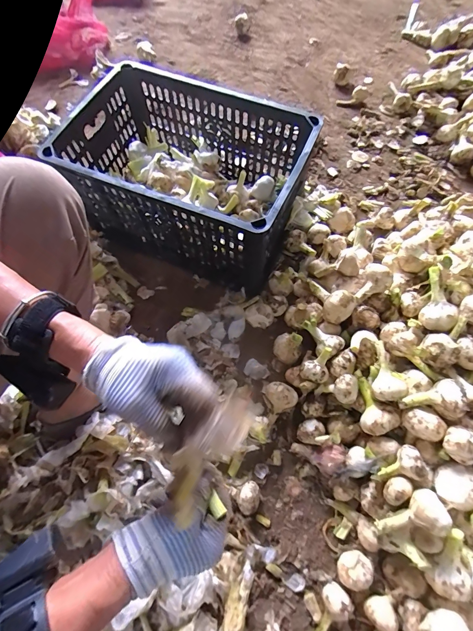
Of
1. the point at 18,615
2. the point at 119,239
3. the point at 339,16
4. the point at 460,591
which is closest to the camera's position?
the point at 18,615

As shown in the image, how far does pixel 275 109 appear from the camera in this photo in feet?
2.022

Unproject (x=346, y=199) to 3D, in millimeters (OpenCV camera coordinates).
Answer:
(289, -306, 833)

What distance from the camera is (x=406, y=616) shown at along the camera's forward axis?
0.445m

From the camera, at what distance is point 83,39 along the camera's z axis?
105.0cm

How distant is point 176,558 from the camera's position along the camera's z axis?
268mm

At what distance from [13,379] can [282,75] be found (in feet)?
4.059

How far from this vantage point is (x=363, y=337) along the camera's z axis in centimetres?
58.3

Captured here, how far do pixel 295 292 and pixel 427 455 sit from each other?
38.0 centimetres

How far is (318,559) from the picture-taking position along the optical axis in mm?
527

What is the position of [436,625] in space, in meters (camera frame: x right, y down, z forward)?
(0.267, 0.413, 0.421)

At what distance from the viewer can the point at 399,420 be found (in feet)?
1.698

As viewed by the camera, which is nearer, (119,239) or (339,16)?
(119,239)

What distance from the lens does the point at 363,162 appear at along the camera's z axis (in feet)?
2.955

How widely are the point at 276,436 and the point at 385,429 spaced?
0.635 feet

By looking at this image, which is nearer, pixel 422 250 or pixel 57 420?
pixel 57 420

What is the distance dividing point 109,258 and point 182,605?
2.106ft

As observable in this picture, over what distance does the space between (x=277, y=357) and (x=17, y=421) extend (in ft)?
1.525

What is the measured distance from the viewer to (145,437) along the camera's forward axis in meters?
0.559

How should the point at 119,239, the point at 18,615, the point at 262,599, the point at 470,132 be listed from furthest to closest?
the point at 470,132
the point at 119,239
the point at 262,599
the point at 18,615

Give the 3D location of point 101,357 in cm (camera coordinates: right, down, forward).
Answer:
(-11.1, 3.4, 26.1)

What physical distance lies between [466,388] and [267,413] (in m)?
0.335

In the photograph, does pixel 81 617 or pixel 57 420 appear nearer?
pixel 81 617
